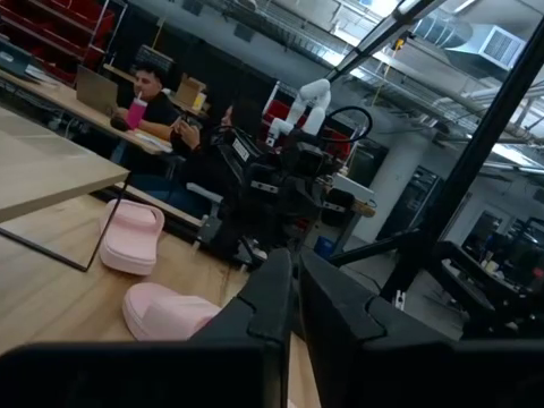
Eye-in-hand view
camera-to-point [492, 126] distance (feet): 2.3
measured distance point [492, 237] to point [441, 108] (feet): 5.5
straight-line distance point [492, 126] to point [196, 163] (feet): 5.2
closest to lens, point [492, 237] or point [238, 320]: point [238, 320]
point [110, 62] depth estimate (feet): 13.2
